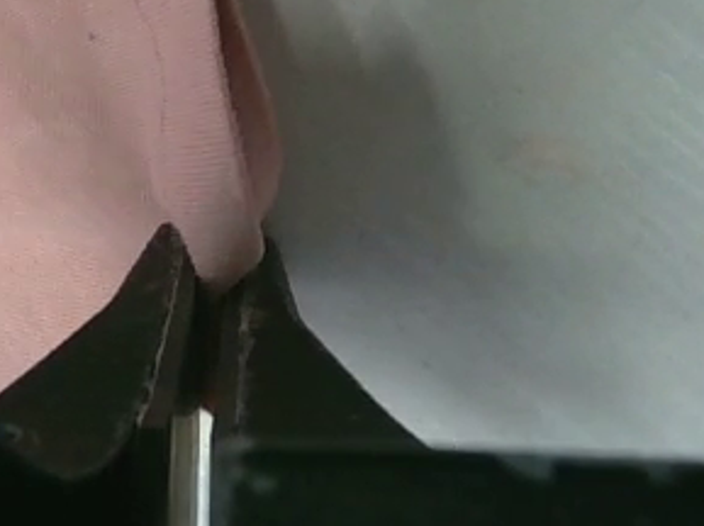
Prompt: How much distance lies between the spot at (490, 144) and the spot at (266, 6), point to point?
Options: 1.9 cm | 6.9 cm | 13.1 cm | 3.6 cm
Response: 3.6 cm

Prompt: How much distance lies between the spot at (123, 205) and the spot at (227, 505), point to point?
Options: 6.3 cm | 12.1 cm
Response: 12.1 cm

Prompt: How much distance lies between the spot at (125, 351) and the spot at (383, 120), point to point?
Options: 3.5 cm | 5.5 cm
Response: 5.5 cm

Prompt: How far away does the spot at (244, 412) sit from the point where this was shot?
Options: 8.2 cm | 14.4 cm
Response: 8.2 cm

